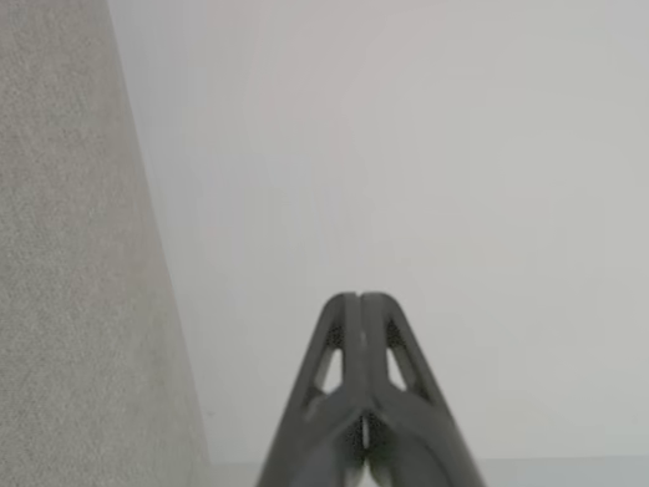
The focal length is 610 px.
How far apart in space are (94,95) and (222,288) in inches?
15.67

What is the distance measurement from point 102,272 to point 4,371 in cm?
9.7

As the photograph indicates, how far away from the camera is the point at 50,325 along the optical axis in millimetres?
280

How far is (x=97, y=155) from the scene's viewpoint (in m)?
0.335

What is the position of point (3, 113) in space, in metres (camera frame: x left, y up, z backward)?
(0.127, 0.051, -0.249)

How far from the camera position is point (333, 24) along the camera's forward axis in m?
0.532

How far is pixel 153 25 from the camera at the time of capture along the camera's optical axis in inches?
21.76

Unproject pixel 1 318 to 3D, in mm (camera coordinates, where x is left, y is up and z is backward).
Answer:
(124, -29, -246)

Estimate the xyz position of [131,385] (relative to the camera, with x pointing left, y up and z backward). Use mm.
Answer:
(112, -83, -371)

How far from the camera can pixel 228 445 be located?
0.868 metres

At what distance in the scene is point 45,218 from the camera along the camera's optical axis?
27.8 cm

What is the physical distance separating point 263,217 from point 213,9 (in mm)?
212

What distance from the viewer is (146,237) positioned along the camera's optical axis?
0.410m

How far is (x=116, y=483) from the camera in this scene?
34.6 centimetres

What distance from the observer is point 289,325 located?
0.735m
